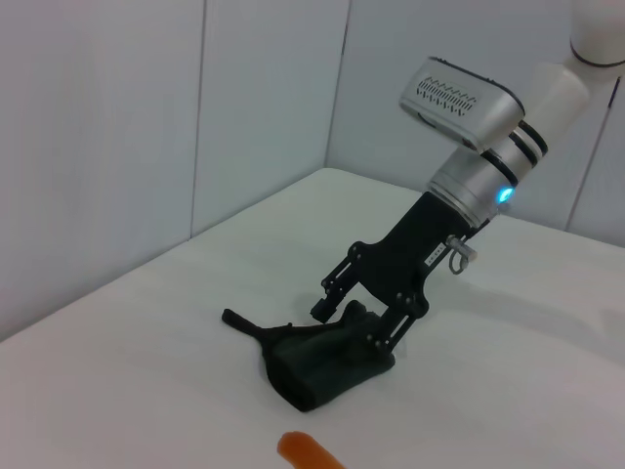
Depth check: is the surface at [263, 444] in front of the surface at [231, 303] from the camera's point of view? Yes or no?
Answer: yes
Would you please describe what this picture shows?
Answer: A robot arm with a black gripper reaches down to a dark, soft-looking item on a white table, with pale grey panels behind it and an orange tip at the bottom edge.
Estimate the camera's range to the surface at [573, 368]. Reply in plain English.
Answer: Roughly 56.9 cm.
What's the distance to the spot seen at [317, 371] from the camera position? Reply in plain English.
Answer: Maybe 48.0 cm.
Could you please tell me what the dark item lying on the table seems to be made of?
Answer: Soft, dark fabric
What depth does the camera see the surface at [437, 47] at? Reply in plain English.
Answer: That's 87.4 cm.
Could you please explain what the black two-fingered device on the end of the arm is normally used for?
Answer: It is normally used for gripping and picking up objects.
